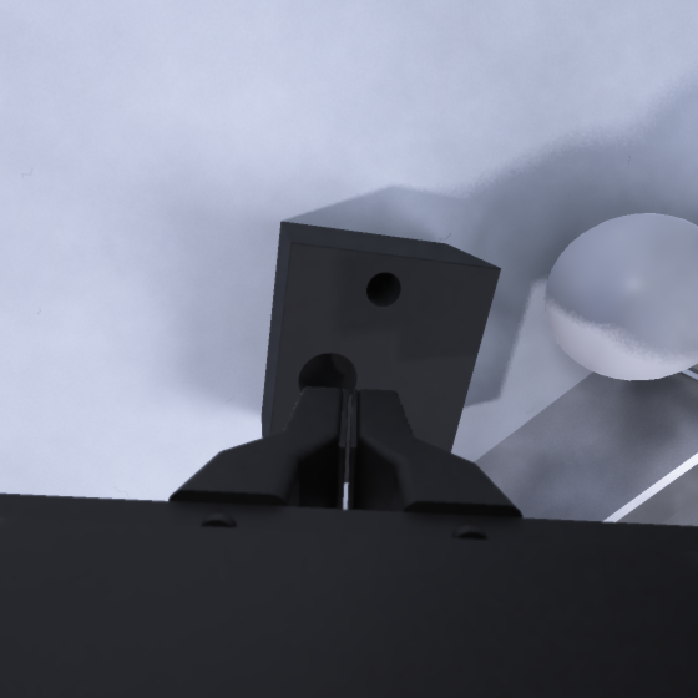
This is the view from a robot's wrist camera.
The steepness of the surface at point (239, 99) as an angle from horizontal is 0 deg.
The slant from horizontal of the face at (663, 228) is 67 deg.
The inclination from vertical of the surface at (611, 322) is 40 deg.
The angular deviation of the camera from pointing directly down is 25 deg.
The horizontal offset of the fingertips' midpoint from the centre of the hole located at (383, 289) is 3 cm.
